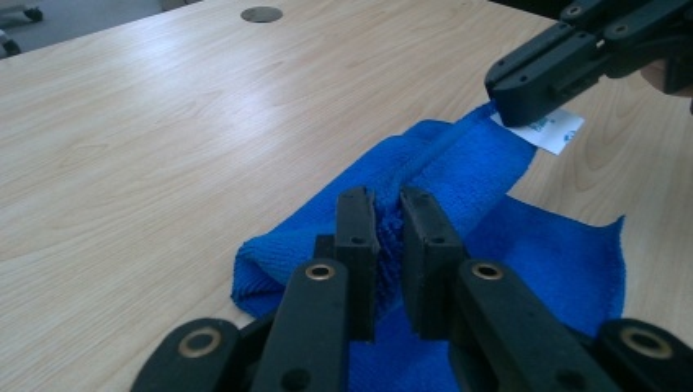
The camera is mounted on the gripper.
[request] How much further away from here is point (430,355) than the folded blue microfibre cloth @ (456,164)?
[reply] Just about 0.02 m.
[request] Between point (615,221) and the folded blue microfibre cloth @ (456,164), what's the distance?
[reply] They're about 0.16 m apart.
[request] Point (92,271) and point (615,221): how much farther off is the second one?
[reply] Around 0.04 m, I think.
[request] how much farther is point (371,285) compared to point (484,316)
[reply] The gap is 0.02 m.
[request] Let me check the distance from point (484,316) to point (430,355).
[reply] Straight line: 0.11 m.
